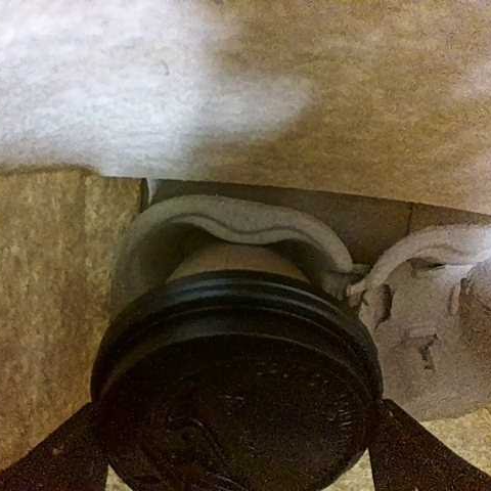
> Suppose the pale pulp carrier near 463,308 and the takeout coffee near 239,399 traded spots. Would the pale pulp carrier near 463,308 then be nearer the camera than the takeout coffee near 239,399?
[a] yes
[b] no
[a] yes
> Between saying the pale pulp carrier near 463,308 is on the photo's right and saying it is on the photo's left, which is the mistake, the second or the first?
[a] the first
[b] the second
[b] the second
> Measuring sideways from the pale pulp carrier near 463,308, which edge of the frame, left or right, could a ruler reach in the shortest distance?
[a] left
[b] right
[b] right
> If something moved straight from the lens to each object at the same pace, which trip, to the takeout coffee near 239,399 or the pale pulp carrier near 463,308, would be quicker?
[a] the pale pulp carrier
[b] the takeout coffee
[b] the takeout coffee
